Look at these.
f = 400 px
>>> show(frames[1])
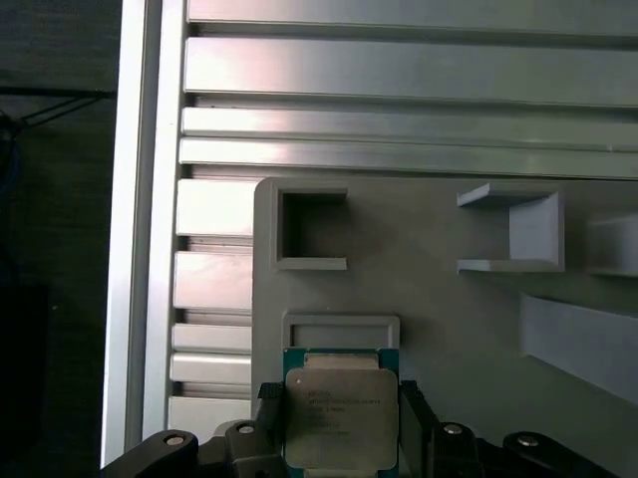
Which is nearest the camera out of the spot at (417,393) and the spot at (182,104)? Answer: the spot at (417,393)
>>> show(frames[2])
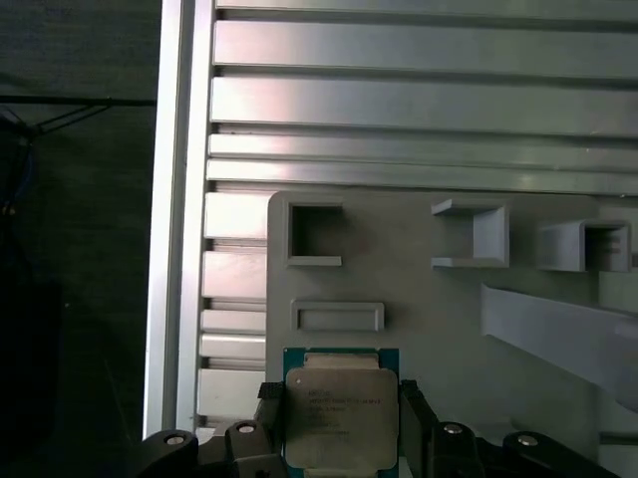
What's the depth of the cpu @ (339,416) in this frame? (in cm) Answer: 14.8 cm
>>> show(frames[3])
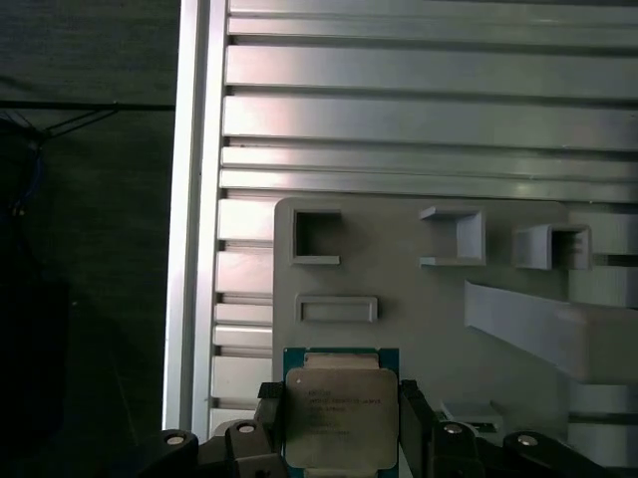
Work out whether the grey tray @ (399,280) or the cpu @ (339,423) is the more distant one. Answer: the grey tray
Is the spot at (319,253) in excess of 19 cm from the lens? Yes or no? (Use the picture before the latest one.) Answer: yes
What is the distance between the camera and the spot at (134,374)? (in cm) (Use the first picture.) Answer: 21.7 cm
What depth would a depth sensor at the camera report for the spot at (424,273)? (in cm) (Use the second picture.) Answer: 25.9 cm
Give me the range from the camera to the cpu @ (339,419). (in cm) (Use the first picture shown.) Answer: 14.7 cm
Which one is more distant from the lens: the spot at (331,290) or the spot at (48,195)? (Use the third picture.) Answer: the spot at (48,195)
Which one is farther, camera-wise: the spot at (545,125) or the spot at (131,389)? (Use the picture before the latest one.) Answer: the spot at (131,389)
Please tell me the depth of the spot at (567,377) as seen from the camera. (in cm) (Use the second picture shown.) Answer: 25.7 cm
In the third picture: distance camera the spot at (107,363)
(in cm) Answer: 114.8 cm
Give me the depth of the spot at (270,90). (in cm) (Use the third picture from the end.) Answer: 21.8 cm
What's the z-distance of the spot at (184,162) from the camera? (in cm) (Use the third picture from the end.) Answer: 22.0 cm
